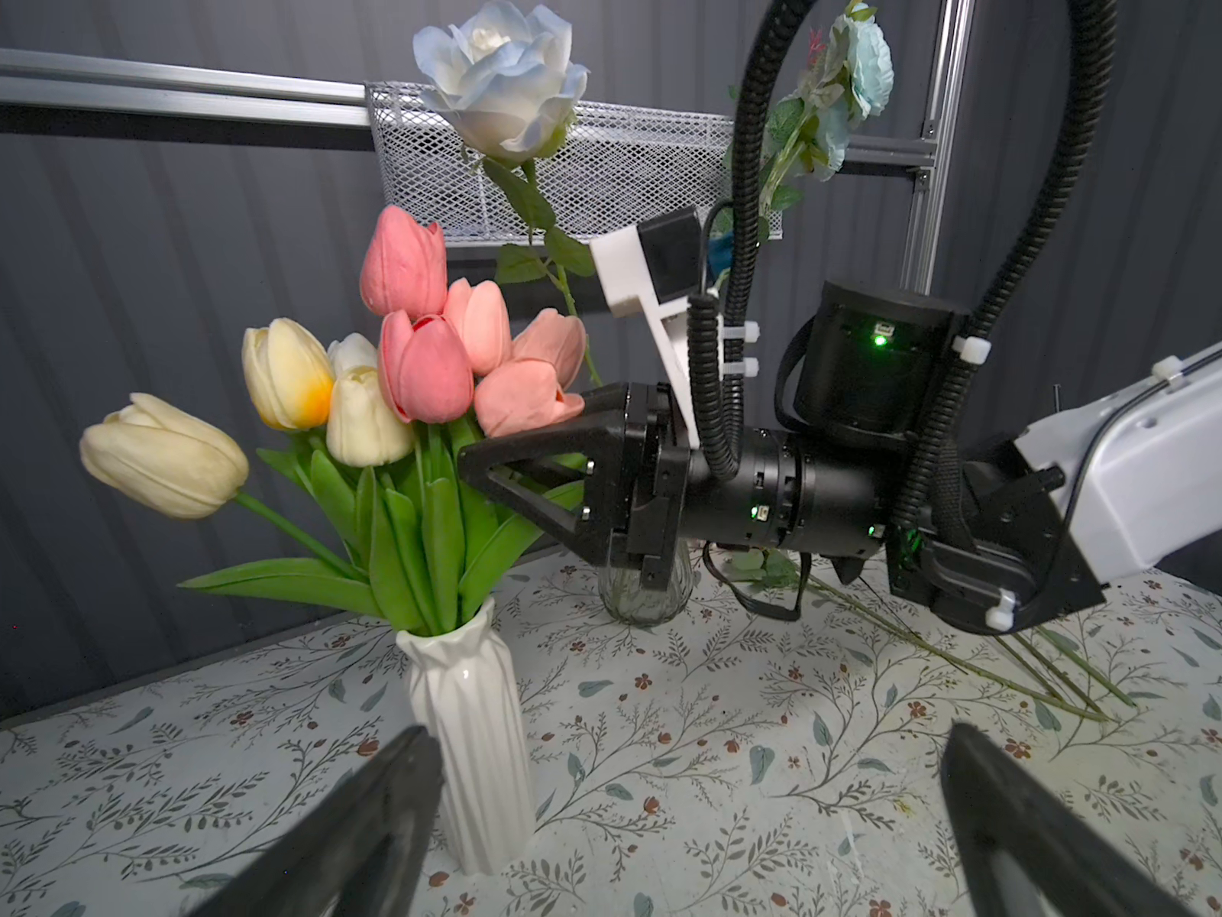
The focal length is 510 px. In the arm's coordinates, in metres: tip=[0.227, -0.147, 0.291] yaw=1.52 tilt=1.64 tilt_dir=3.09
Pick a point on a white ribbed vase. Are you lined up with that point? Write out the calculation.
White ribbed vase: pixel (471, 714)
Going straight down, the gripper lands: below the picture
Error right in the picture ≈ -0.124 m
Error up in the picture ≈ 0.144 m
Picture right, in the arm's axes = (cos(yaw), sin(yaw)) = (cos(1.52), sin(1.52)) = (0.051, 0.999)
Picture up, in the arm's axes = (-sin(yaw), cos(yaw)) = (-0.999, 0.051)
Move = error right × picture right + error up × picture up = -0.124 × (0.051, 0.999) + 0.144 × (-0.999, 0.051) = (-0.150, -0.117) m
Target = tip + move = (0.227, -0.147) + (-0.150, -0.117) = (0.077, -0.264) m
Length of the move = √((-0.150)² + (-0.117)²) = 0.190 m
Lined up (within 0.02 m)? 0.190 ≥ 0.02, so no
